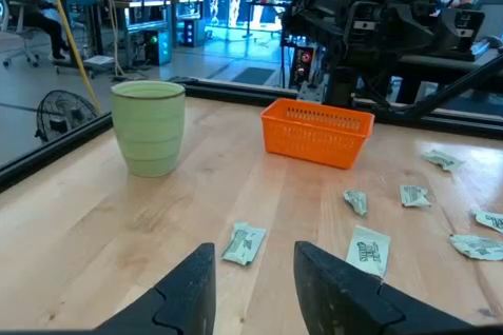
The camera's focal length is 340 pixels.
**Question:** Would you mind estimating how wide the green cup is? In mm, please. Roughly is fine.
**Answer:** 79 millimetres

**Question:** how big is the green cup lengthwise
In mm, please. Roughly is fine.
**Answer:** 119 millimetres

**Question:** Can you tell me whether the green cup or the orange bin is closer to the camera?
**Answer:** the green cup

